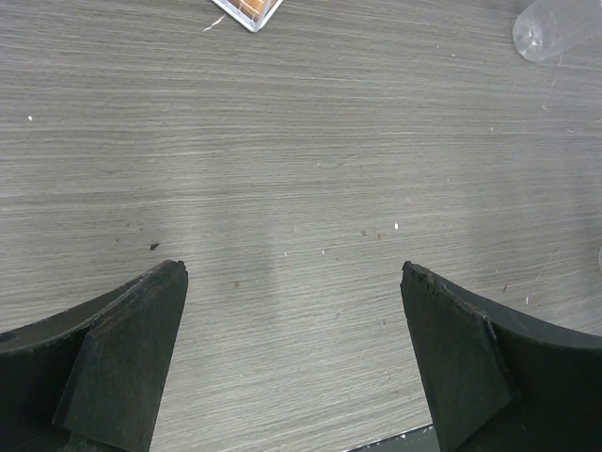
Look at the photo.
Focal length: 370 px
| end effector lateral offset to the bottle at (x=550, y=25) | Right: 28 centimetres. |
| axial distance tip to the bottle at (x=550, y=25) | 34 centimetres. |
